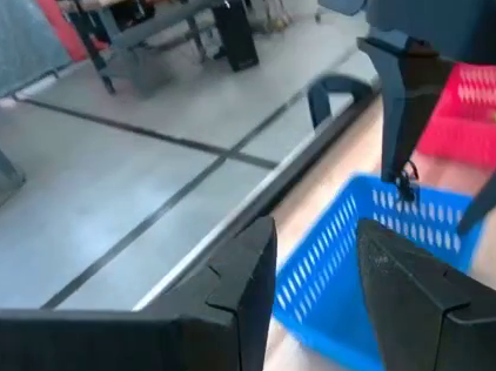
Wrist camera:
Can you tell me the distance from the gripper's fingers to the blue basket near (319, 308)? 21.3 cm
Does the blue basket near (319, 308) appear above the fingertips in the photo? no
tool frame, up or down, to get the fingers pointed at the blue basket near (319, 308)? down
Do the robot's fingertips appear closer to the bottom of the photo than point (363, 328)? no
